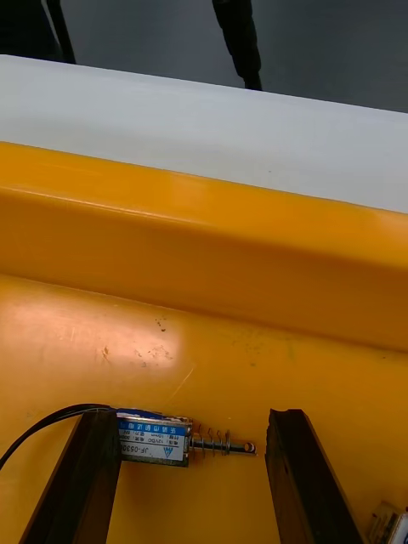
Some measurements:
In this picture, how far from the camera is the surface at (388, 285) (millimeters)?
About 87 millimetres.
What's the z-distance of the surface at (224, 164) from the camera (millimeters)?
About 173 millimetres.
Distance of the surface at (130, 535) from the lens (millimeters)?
About 110 millimetres.
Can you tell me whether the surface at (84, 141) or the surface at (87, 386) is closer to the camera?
The surface at (87, 386).
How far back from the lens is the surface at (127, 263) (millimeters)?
About 107 millimetres.
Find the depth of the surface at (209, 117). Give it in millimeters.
About 185 millimetres.
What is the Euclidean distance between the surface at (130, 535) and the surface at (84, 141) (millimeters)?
About 174 millimetres.
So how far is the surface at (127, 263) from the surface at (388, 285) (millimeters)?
About 76 millimetres.
